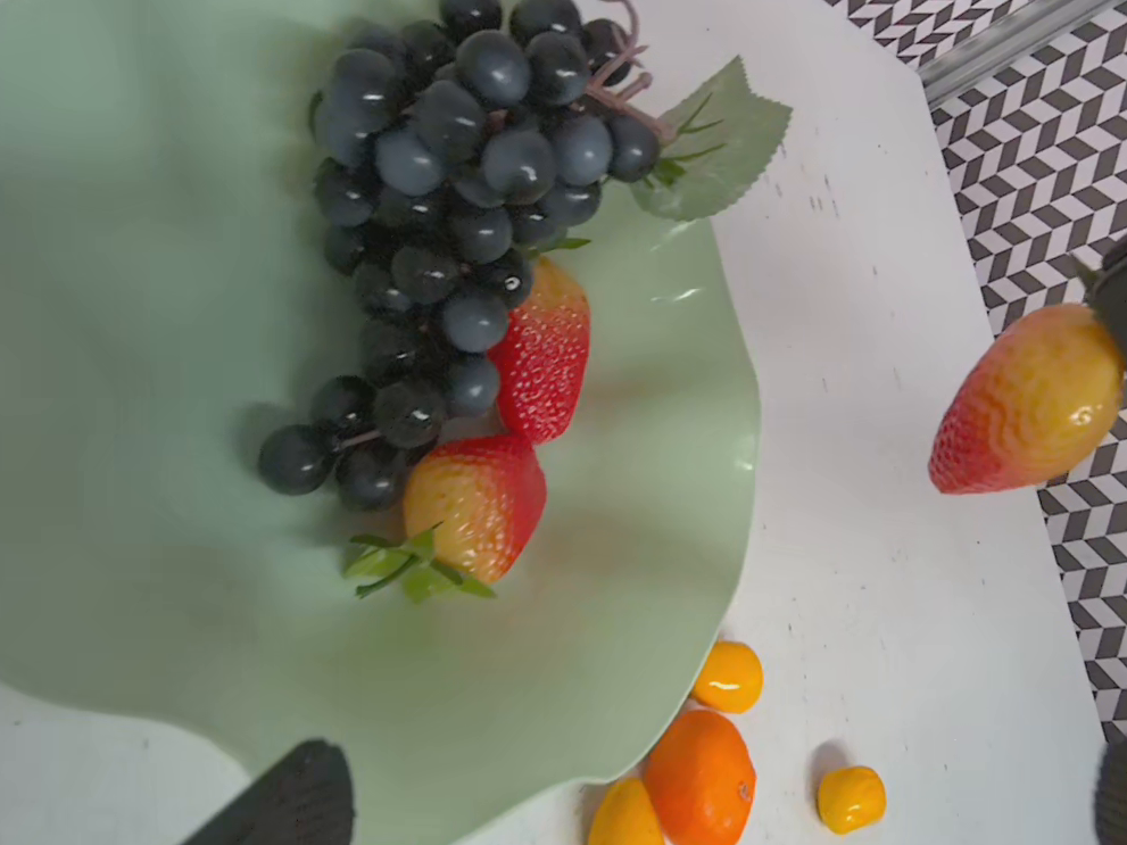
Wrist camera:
Prompt: wondering how long the strawberry is
Reply in plain English.
Response: The maximum extent of the strawberry is roughly 5.0 centimeters.

